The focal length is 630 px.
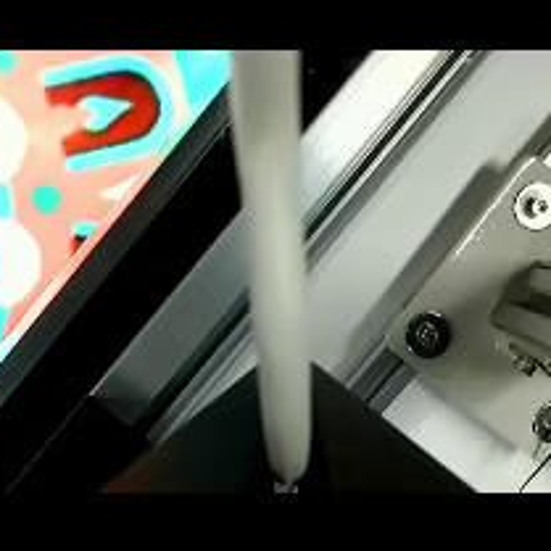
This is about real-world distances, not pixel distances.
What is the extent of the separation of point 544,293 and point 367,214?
0.078 metres

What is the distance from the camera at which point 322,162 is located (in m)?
0.274

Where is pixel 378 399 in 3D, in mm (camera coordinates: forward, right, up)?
(273, 44, -53)

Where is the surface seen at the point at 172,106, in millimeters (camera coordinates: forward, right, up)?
(272, -44, 73)

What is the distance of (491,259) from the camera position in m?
0.252

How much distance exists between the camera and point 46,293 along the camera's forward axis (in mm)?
278

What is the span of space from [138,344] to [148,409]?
31mm

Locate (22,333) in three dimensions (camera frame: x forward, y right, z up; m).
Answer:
(0.279, -0.113, -0.026)

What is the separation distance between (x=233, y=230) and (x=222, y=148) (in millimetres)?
36

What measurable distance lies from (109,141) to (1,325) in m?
0.096

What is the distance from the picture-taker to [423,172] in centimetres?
27.1

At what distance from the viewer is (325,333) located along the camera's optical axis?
0.276m

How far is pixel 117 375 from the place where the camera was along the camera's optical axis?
11.00 inches

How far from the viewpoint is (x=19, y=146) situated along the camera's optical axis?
27.1 cm

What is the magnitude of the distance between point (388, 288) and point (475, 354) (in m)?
0.045

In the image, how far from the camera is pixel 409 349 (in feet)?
0.837

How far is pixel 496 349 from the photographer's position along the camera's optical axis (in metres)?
0.251

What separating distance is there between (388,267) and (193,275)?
85 millimetres
